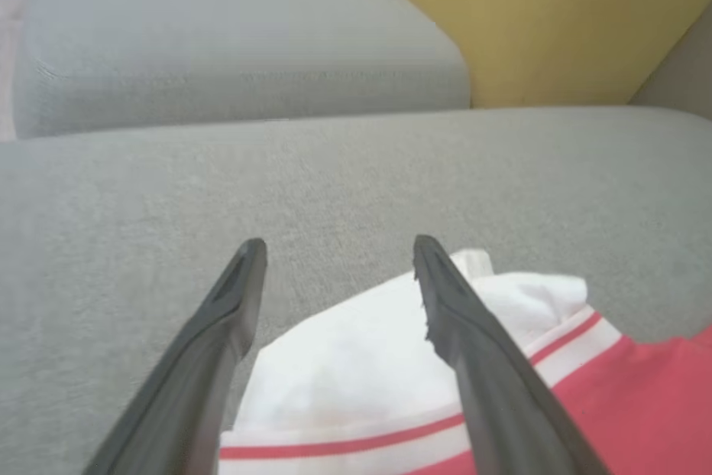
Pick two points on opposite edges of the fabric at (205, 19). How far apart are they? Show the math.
Physical span ≈ 47.9 cm
Endpoints: (23, 32), (412, 6)
Span in pixels = sqrt((412 - 23)^2 + (32 - 6)^2) = 390 px
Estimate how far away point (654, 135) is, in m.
0.37
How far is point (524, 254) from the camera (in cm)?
20.8
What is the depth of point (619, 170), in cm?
29.6
